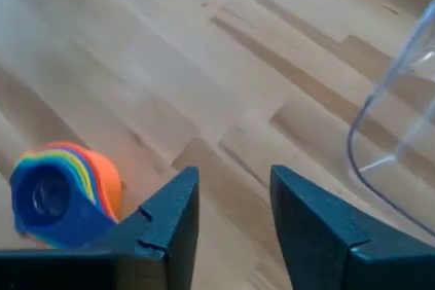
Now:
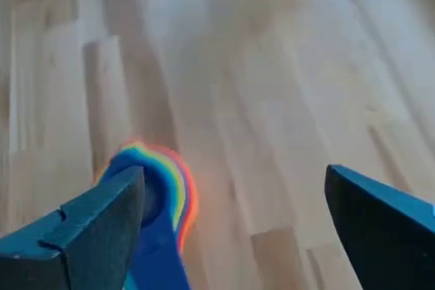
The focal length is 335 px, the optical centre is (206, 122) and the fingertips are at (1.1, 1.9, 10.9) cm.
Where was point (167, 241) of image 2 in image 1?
[89, 210]
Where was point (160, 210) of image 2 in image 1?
[71, 191]
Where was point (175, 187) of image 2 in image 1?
[73, 167]
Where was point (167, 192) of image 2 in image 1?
[66, 174]
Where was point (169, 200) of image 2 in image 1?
[72, 179]
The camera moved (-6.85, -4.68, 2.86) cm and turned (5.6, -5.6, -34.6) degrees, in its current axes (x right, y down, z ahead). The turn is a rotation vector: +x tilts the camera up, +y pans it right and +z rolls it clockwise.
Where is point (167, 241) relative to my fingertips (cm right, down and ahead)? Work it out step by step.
In image 1: (89, 210)
Lens distortion: small
Without the rotation = (89, 210) rotated by (-5.6, 5.6, 34.6) degrees = (83, 168)
Shift in x = 83 - 167 = -84 px
Pixels from centre = 83 - 206 = -123 px
Depth = (focal length * move right - pixels from centre * move ahead) / shift = (335 * (-6.85) - (-123) * 2.86) / (-84) = (-2294.75 - (-351.78)) / (-84) = -1942.97 / (-84) = 23.1 cm
Right of the camera = (x - centre x) * depth / focal length = (167 - 206) * 23.1 / 335 = -2.7 cm
Down from the camera = (y - centre y) * depth / focal length = (241 - 122) * 23.1 / 335 = 8.2 cm
Offset = (right, down, depth) - fingertips = (-2.7, 8.2, 23.1) - (1.1, 1.9, 10.9) = (-3.8, 6.3, 12.2) cm
Would the fingertips close on that exact spot? no
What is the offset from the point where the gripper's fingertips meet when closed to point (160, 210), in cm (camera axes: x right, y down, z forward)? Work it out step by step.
In image 1: (71, 191)
Lens distortion: small
Without the rotation = (71, 191) rotated by (-5.6, 5.6, 34.6) degrees = (80, 142)
Shift in x = 80 - 160 = -80 px
Pixels from centre = 80 - 206 = -126 px
Depth = (focal length * move right - pixels from centre * move ahead) / shift = (335 * (-6.85) - (-126) * 2.86) / (-80) = (-2294.75 - (-360.36)) / (-80) = -1934.39 / (-80) = 24.2 cm
Right of the camera = (x - centre x) * depth / focal length = (160 - 206) * 24.2 / 335 = -3.3 cm
Down from the camera = (y - centre y) * depth / focal length = (210 - 122) * 24.2 / 335 = 6.4 cm
Offset = (right, down, depth) - fingertips = (-3.3, 6.4, 24.2) - (1.1, 1.9, 10.9) = (-4.4, 4.5, 13.3) cm
Would the fingertips close on that exact spot? no
